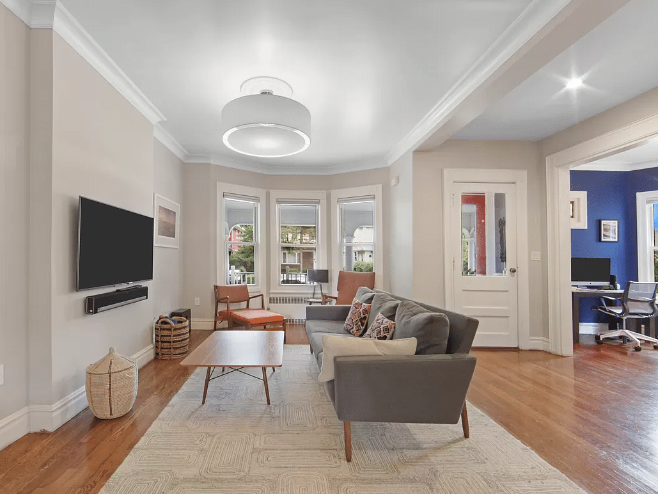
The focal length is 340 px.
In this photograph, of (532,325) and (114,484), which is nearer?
(114,484)

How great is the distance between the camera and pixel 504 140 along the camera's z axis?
4.51 m

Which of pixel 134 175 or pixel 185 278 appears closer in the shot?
pixel 134 175

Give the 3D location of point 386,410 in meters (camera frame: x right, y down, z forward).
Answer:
(0.32, 0.93, 2.00)

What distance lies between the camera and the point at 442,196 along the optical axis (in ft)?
14.6

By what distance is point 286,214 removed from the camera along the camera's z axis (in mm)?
5997

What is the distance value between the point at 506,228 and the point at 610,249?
7.71 ft

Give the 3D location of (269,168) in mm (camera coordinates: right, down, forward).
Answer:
(-1020, -1328, 5778)

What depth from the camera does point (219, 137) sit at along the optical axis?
14.5 ft

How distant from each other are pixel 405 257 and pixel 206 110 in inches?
120

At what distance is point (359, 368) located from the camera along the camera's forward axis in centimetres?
196

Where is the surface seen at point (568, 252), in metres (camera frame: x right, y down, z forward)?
(2.83, 0.06, 4.27)

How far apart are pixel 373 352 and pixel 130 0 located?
2.57 metres

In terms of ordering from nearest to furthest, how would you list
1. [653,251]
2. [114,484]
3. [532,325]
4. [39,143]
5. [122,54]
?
1. [114,484]
2. [39,143]
3. [122,54]
4. [532,325]
5. [653,251]

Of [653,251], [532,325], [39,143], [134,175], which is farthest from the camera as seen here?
[653,251]

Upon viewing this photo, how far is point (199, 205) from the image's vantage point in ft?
16.8

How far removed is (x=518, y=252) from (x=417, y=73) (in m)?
2.74

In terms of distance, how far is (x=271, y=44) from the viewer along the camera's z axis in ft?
8.13

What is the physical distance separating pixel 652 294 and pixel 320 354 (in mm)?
4656

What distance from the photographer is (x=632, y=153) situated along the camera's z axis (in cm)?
514

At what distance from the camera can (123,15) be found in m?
2.15

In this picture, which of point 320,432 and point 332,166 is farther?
point 332,166

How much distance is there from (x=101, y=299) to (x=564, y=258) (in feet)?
15.9
